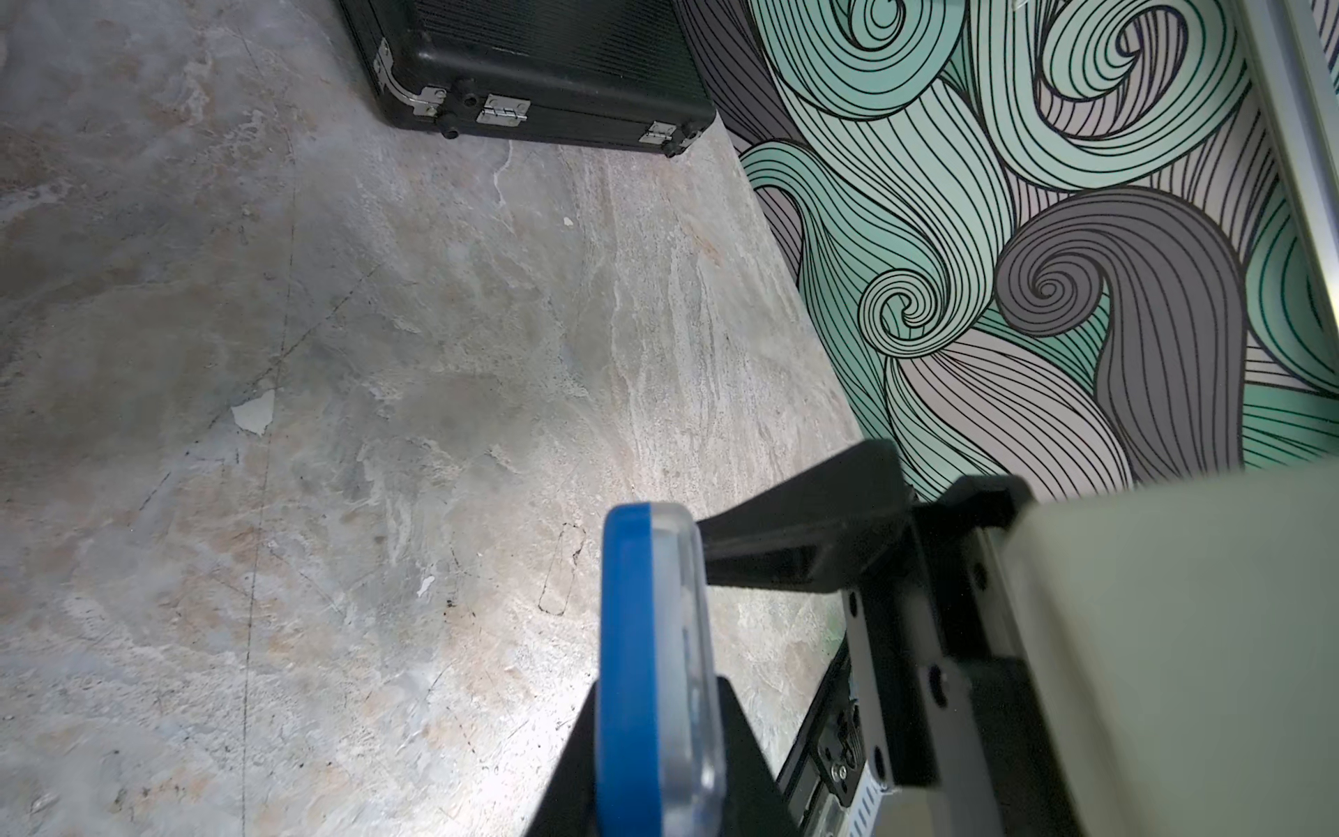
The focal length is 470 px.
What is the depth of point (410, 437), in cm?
26.8
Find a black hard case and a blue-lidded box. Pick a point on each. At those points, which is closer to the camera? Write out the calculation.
Black hard case: at (593, 59), depth ≈ 35.1 cm
Blue-lidded box: at (657, 704), depth ≈ 6.7 cm
Comparison: 6.7 < 35.1
Closer to the camera: blue-lidded box
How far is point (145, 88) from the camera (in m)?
0.23
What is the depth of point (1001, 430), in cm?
60.5
